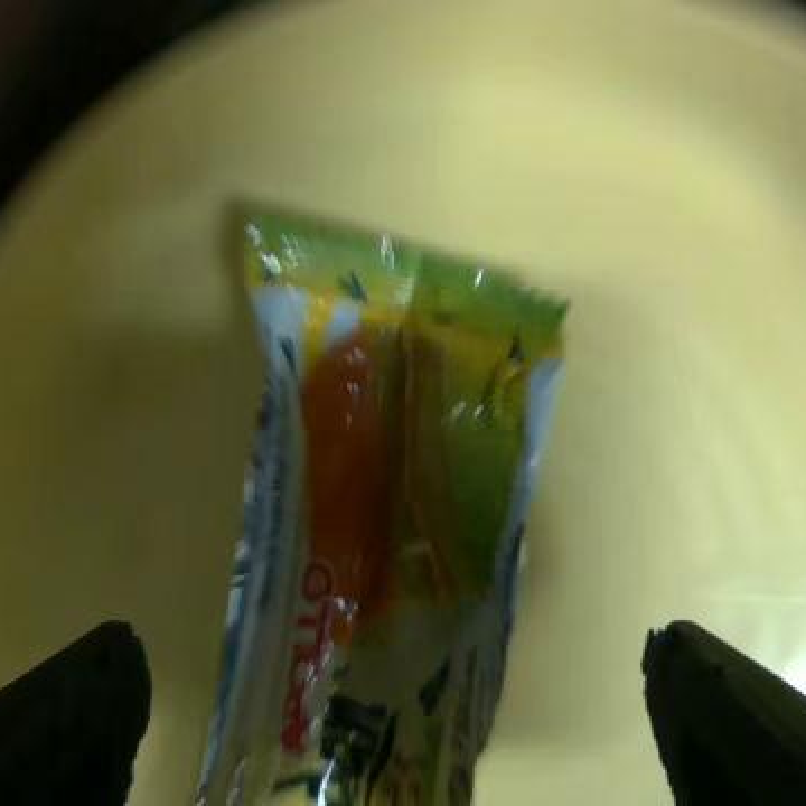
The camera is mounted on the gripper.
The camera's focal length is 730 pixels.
**Question:** Advancing 0.9 in: do the gripper fingertips stop short of the snack wrapper near <410, 336>? True or false?
**Answer:** True

**Question:** Would the gripper miss the snack wrapper near <410, 336> by more than 0.6 in if it went straight ahead? True or false?
**Answer:** True

